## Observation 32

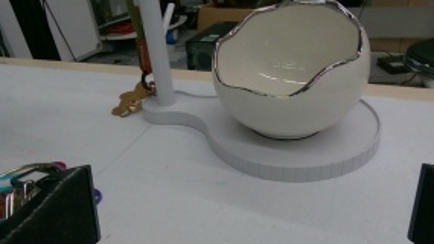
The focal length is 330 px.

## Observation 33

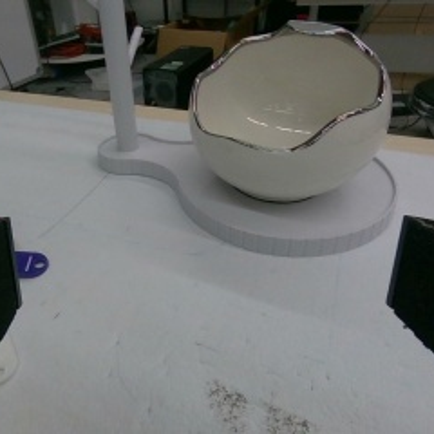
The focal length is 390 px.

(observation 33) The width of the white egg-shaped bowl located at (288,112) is 124 millimeters.
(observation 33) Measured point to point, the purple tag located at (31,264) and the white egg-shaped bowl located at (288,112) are 228 millimeters apart.
